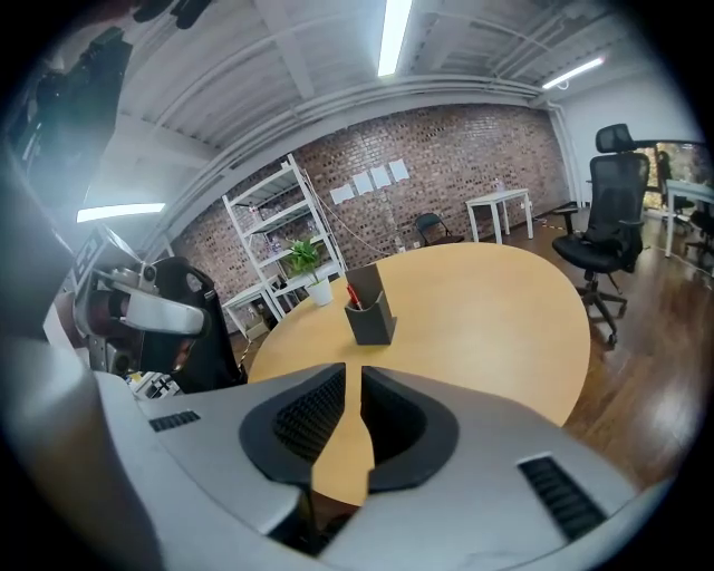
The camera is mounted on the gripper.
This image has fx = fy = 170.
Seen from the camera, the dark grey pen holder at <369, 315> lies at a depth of 0.33 m.
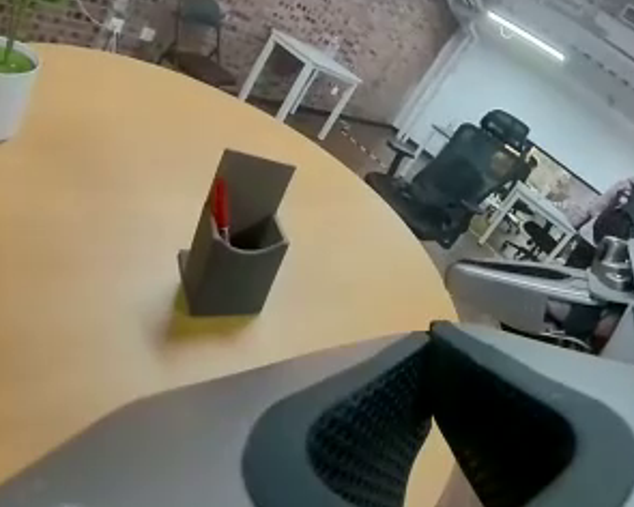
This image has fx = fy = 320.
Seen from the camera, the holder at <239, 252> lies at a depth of 0.33 m.
